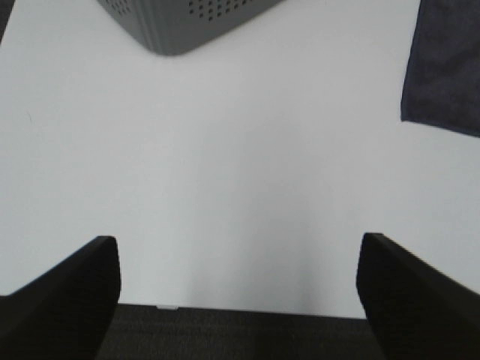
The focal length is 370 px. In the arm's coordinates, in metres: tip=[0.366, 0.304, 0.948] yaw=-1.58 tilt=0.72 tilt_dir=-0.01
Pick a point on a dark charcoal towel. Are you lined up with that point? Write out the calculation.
Dark charcoal towel: at (442, 82)
Where the gripper would land if it went straight down: (231, 286)
Error right in the picture ≈ 0.226 m
Error up in the picture ≈ 0.215 m
Picture right, in the arm's axes = (cos(yaw), sin(yaw)) = (cos(-1.58), sin(-1.58)) = (-0.009, -1.000)
Picture up, in the arm's axes = (-sin(yaw), cos(yaw)) = (1.000, -0.009)
Move = error right × picture right + error up × picture up = 0.226 × (-0.009, -1.000) + 0.215 × (1.000, -0.009) = (0.213, -0.228) m
Target = tip + move = (0.366, 0.304) + (0.213, -0.228) = (0.579, 0.076) m
Distance to move = √(0.213² + (-0.228)²) = 0.312 m
Lined up (within 0.02 m)? 0.312 ≥ 0.02, so no
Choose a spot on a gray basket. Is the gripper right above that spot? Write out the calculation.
Gray basket: at (170, 26)
Where the gripper would land if it went straight down: (231, 286)
Error right in the picture ≈ -0.063 m
Error up in the picture ≈ 0.235 m
Picture right, in the arm's axes = (cos(yaw), sin(yaw)) = (cos(-1.58), sin(-1.58)) = (-0.009, -1.000)
Picture up, in the arm's axes = (-sin(yaw), cos(yaw)) = (1.000, -0.009)
Move = error right × picture right + error up × picture up = -0.063 × (-0.009, -1.000) + 0.235 × (1.000, -0.009) = (0.236, 0.061) m
Target = tip + move = (0.366, 0.304) + (0.236, 0.061) = (0.602, 0.365) m
Distance to move = √(0.236² + 0.061²) = 0.244 m
Lined up (within 0.02 m)? 0.244 ≥ 0.02, so no
